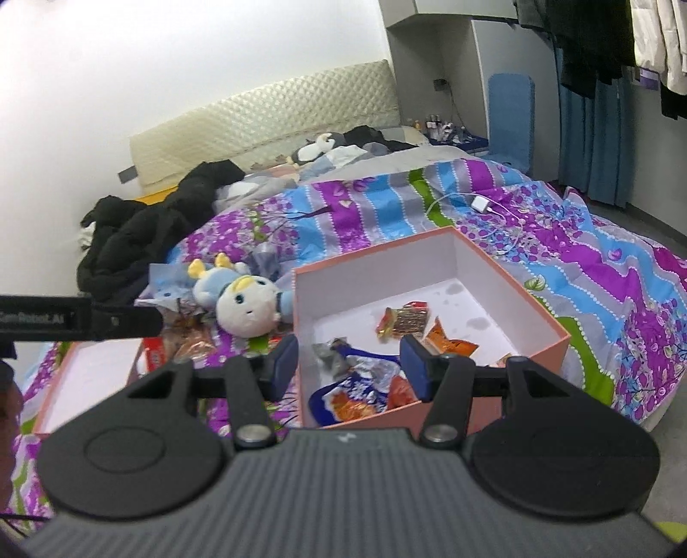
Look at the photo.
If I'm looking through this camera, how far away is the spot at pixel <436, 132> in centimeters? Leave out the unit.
203
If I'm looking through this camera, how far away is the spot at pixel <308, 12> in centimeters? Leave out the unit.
161
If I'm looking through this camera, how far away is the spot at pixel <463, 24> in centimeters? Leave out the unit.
146
